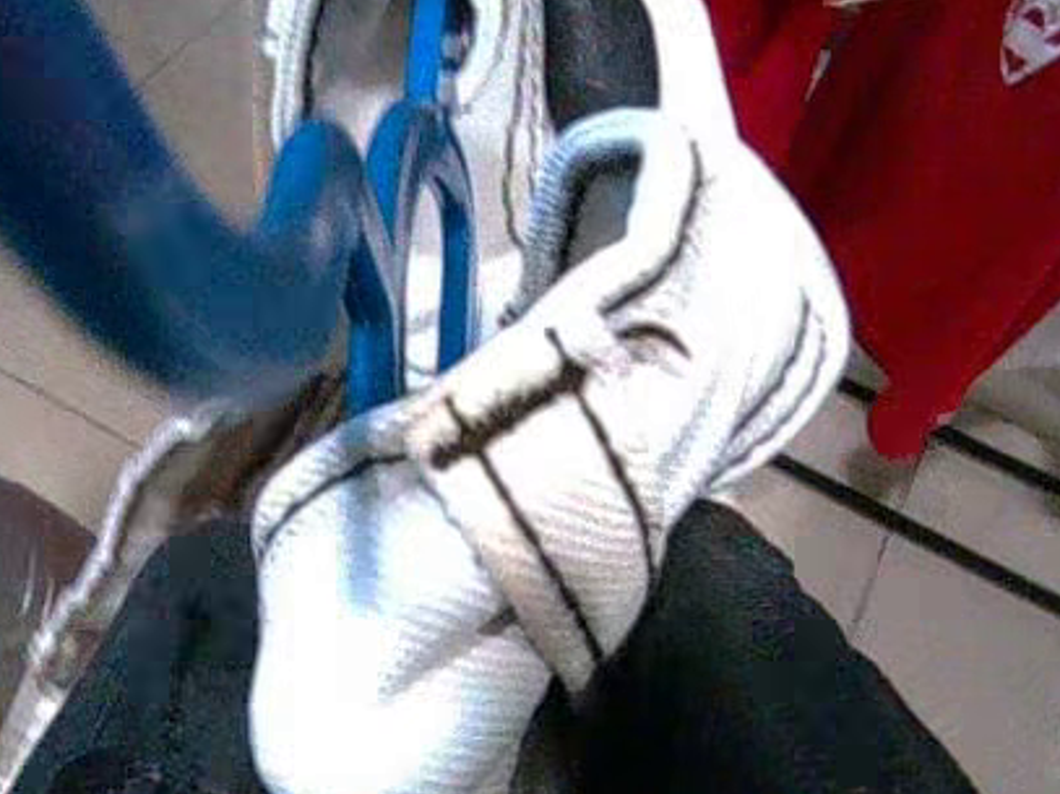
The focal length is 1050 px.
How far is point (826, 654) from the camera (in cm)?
6.5
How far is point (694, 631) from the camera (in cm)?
6.6
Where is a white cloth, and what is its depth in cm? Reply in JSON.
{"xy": [462, 545], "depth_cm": 6.0}
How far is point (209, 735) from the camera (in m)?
0.061
